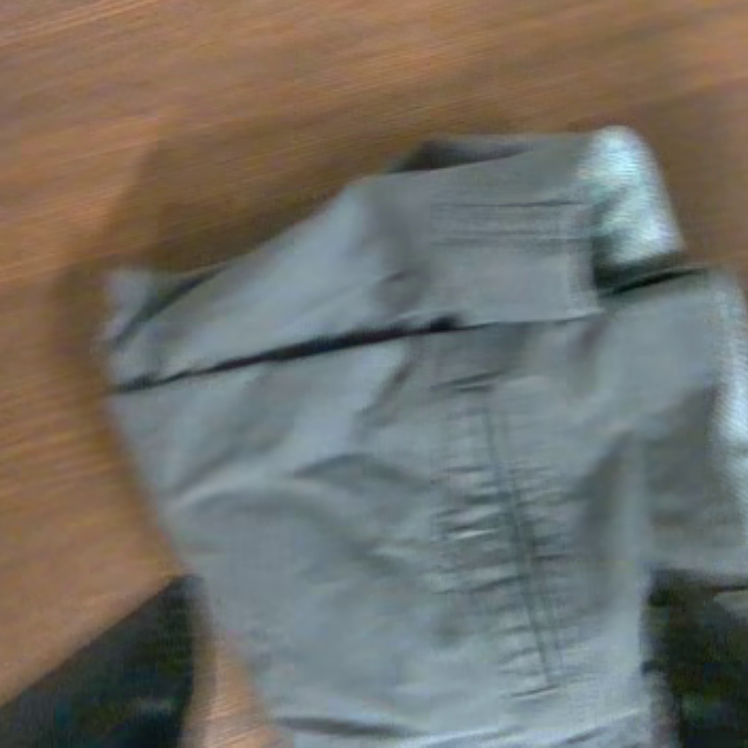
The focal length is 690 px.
the grey cloth near 437,399 distance to camera (centimeters):
30.5
